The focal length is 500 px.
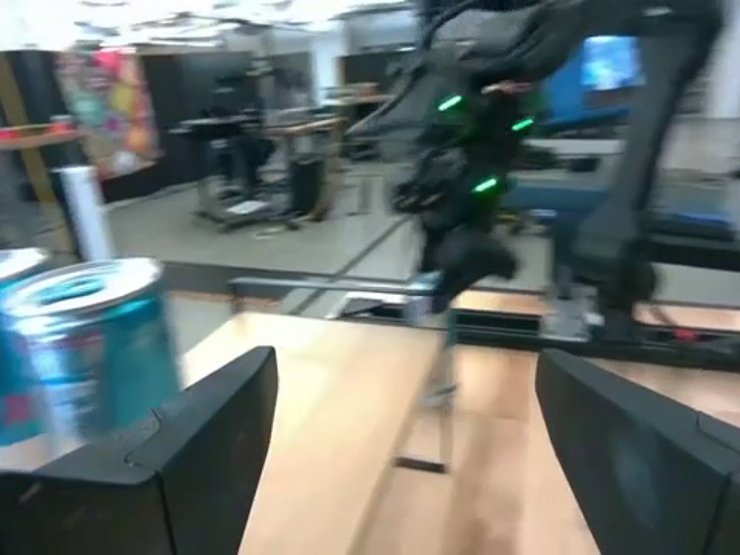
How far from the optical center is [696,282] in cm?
91.1

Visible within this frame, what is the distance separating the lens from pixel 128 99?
5.023 meters

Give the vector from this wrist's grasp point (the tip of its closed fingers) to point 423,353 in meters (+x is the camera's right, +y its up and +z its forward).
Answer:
(0.032, -0.039, 0.276)

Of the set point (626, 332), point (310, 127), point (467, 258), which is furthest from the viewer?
point (310, 127)

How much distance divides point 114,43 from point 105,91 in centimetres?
46.3

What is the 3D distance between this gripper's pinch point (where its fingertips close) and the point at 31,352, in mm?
135

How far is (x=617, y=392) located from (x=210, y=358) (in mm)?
360

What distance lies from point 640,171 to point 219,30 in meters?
5.286

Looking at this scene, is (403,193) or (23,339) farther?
(403,193)

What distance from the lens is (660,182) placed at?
1.850 feet

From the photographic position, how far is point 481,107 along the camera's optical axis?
0.407 meters

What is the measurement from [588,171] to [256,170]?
417.0 cm

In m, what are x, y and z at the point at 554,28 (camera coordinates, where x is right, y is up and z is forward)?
(0.147, 0.199, 0.401)

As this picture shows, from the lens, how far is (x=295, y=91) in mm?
5062

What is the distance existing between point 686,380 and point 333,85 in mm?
5129

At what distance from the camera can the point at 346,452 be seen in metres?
0.286

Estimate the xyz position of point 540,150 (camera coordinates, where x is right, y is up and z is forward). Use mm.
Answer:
(360, 269, 1062)

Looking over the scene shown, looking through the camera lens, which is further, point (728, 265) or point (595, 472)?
point (728, 265)

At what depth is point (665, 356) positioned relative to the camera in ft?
1.997

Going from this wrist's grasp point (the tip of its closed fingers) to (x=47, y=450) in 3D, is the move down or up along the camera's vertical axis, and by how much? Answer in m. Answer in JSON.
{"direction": "down", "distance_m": 0.054}

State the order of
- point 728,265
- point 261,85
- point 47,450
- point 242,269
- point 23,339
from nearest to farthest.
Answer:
point 23,339
point 47,450
point 728,265
point 242,269
point 261,85

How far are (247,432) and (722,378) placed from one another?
2.147 feet

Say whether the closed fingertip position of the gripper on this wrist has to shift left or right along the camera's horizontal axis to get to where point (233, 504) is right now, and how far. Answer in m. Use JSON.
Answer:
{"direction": "left", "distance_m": 0.030}

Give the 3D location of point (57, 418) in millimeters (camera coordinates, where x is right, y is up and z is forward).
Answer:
(-109, -49, 170)

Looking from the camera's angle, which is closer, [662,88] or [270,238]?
[662,88]

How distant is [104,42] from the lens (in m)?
4.775

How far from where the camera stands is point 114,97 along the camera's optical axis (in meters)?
4.973
